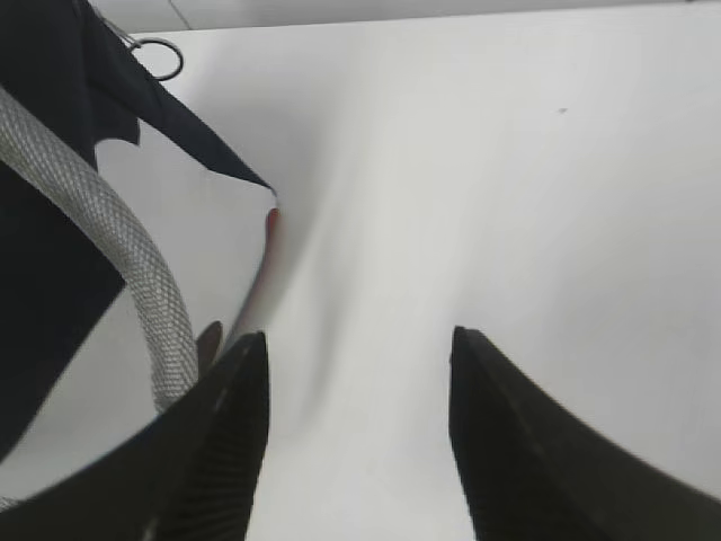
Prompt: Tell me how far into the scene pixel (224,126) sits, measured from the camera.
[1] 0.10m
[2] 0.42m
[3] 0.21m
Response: 2

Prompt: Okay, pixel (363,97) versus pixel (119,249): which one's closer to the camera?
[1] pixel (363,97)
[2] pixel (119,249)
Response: 2

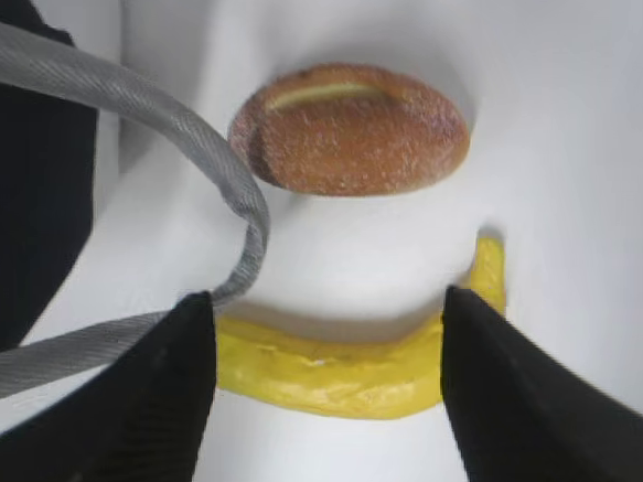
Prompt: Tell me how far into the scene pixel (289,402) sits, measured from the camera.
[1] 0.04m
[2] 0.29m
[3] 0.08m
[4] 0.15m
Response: 2

